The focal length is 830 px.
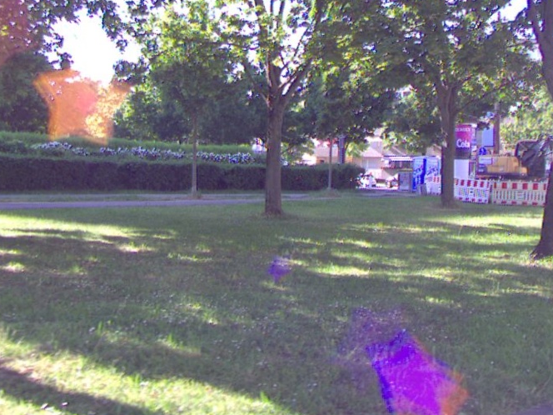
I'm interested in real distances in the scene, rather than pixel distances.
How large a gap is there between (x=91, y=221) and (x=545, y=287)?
1129 cm

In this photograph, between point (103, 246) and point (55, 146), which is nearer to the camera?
point (103, 246)

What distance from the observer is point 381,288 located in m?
9.67

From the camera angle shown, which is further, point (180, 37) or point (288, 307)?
point (180, 37)

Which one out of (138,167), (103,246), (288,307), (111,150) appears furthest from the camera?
(111,150)

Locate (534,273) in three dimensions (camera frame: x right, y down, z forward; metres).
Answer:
(3.34, 0.82, 11.37)

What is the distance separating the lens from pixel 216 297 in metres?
8.63

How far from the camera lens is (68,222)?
58.3 feet

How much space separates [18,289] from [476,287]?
5.24 m

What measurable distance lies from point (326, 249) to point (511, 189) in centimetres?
2649

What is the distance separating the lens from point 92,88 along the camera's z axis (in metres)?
51.4

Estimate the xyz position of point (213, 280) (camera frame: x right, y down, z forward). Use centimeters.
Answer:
(-75, 82, 961)

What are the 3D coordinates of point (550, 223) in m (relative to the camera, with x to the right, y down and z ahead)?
(4.08, 0.23, 13.07)

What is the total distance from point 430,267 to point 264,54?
970 centimetres

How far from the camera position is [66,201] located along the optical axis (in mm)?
24831

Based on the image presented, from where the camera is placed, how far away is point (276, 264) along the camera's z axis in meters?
11.9

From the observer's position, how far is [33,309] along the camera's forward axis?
296 inches

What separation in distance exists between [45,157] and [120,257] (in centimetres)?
1940

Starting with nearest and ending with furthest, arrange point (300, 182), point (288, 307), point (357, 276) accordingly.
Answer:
point (288, 307), point (357, 276), point (300, 182)

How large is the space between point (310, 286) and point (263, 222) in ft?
32.8

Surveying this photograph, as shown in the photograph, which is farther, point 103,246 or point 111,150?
point 111,150

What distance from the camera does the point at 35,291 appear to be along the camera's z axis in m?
8.57

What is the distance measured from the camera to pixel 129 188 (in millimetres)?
33313
